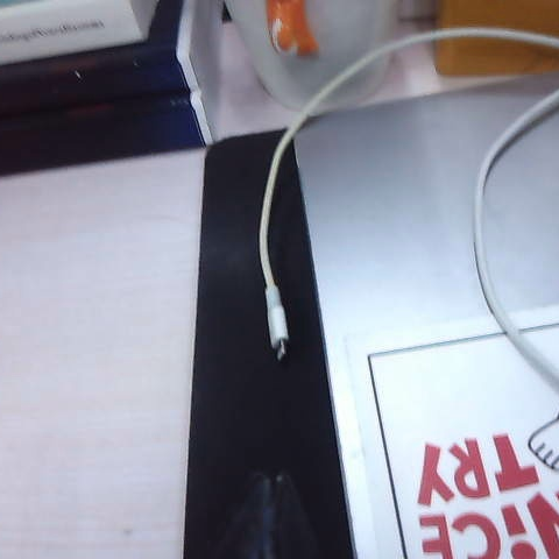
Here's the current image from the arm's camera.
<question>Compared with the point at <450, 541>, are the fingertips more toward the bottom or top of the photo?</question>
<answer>top</answer>
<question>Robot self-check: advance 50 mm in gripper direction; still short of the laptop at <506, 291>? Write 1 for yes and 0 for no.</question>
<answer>1</answer>
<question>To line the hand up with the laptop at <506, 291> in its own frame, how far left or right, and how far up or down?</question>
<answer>right 74 mm, down 26 mm</answer>
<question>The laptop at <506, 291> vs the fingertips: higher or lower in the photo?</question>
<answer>higher</answer>
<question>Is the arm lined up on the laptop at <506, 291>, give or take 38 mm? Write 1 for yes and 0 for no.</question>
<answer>0</answer>
